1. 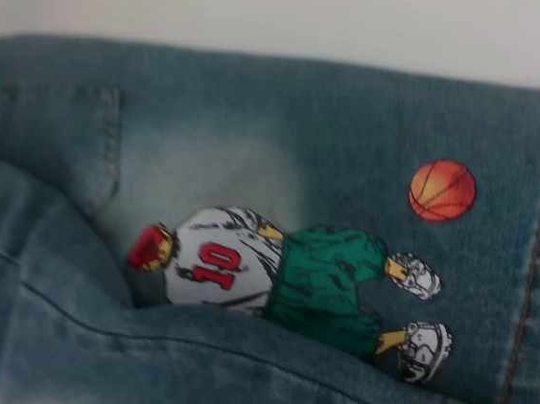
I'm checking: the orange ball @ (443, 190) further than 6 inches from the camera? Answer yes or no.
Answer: yes
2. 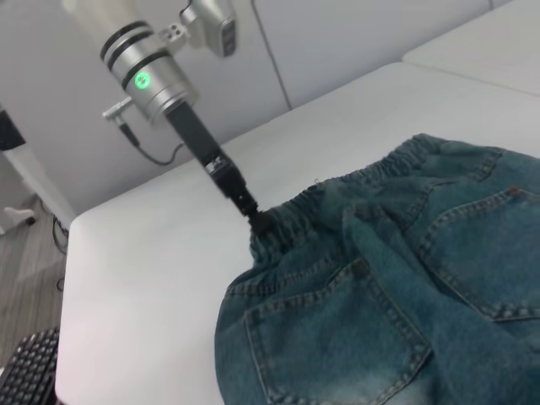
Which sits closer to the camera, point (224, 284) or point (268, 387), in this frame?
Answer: point (268, 387)
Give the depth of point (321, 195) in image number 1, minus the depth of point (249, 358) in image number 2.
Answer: -4.7 inches
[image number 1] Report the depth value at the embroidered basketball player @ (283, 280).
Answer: 10.6 inches
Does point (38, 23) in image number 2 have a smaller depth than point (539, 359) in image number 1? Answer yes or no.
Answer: no
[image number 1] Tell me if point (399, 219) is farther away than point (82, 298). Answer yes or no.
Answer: no
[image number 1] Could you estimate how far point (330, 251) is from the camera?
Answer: 10.3 inches
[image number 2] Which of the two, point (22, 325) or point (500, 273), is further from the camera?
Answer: point (22, 325)
